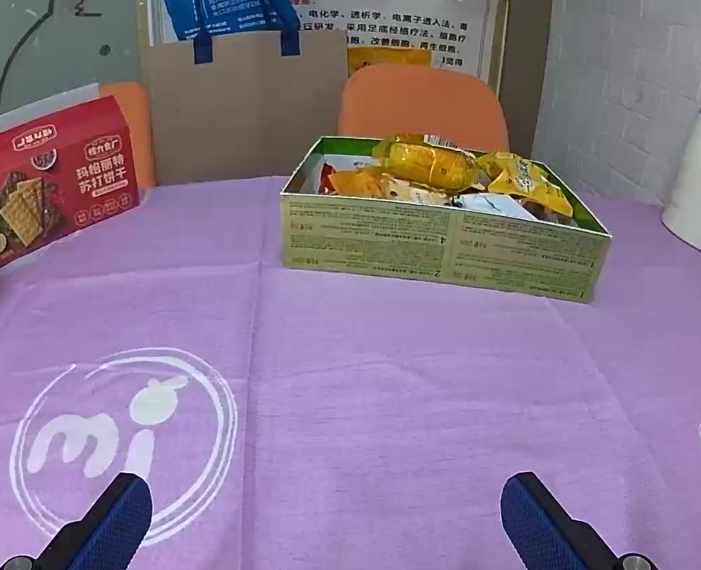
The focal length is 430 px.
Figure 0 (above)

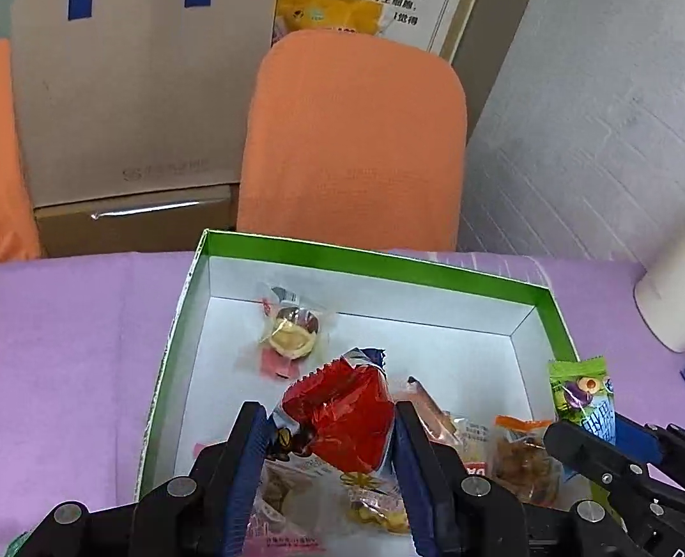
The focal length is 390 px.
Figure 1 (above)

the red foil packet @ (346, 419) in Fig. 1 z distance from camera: 10.6 centimeters
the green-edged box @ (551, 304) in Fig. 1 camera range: 29.7 centimeters
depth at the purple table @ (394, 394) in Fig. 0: 25.0 centimeters
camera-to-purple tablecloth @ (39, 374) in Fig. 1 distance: 21.7 centimeters
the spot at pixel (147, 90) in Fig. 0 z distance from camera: 78.4 centimeters
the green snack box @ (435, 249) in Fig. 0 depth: 34.2 centimeters
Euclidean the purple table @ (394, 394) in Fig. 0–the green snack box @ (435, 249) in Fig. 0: 13.9 centimeters
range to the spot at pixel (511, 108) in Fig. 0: 113.9 centimeters
